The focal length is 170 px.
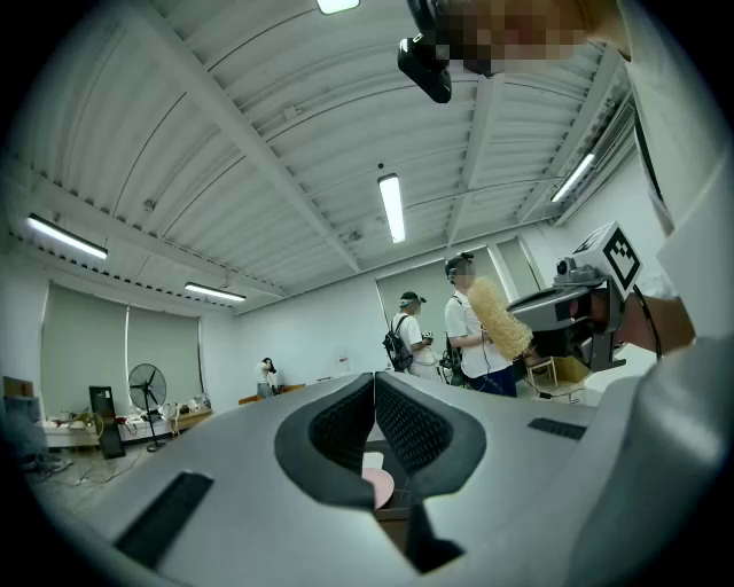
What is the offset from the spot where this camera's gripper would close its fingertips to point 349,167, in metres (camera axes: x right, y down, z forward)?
(-0.199, -1.214, 1.323)

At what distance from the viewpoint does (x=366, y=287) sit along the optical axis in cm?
355.2

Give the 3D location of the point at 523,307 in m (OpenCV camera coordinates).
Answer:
(0.161, 0.018, 0.145)

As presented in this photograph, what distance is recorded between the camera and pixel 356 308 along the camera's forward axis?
11.362 ft

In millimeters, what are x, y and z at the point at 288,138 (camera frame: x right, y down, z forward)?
(-628, -1183, 1009)

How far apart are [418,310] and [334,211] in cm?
152.6

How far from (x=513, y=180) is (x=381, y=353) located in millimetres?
3648

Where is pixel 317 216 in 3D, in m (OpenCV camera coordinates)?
(-0.569, -0.808, 1.755)

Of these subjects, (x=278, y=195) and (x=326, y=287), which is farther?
(x=326, y=287)

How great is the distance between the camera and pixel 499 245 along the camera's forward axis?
3.23 m

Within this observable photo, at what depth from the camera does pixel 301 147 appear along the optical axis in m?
1.12

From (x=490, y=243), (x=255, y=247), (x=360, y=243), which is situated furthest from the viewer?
(x=490, y=243)

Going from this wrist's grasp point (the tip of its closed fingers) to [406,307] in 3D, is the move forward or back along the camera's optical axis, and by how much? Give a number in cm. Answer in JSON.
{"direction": "forward", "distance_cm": 176.4}

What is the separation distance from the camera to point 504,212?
2.73 metres

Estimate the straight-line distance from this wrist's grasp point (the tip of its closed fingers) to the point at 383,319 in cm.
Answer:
325.0

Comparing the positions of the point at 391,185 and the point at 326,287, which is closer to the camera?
the point at 391,185

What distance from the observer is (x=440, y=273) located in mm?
3397

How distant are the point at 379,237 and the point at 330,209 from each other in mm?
1052

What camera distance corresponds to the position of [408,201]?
6.836ft

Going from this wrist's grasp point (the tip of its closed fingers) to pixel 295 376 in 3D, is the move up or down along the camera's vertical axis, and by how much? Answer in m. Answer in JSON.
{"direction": "down", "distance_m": 1.786}

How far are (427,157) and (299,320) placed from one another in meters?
3.64

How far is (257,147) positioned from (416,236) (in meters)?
2.67

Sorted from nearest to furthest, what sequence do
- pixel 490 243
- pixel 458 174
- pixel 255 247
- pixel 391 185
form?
pixel 391 185
pixel 458 174
pixel 255 247
pixel 490 243

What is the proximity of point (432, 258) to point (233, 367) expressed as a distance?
5.30 metres

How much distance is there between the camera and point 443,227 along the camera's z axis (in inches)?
113.24

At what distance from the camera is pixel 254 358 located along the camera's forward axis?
3.56 meters

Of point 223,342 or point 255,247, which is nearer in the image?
point 255,247
